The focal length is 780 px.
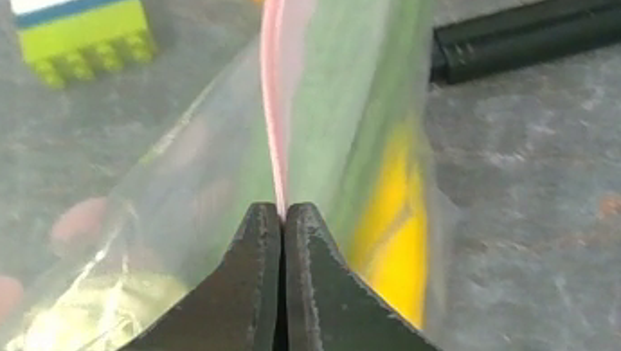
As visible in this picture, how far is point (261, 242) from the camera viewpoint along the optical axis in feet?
0.394

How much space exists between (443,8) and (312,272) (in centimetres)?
34.3

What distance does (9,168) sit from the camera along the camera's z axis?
403mm

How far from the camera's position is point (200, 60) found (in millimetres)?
418

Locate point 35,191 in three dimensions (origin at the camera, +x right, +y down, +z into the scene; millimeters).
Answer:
(-143, 8, 402)

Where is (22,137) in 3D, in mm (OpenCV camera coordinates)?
(-152, -20, 407)

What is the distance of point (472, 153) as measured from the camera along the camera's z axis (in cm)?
40.3

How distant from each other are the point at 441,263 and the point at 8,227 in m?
0.221

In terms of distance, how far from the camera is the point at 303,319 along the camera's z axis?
0.301ft

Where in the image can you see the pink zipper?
(305, 2)

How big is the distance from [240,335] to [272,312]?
0.011m

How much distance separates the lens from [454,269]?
15.28 inches

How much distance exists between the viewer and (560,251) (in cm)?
39.0

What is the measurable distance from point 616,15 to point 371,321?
0.349 m

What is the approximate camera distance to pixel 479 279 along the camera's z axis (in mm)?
387
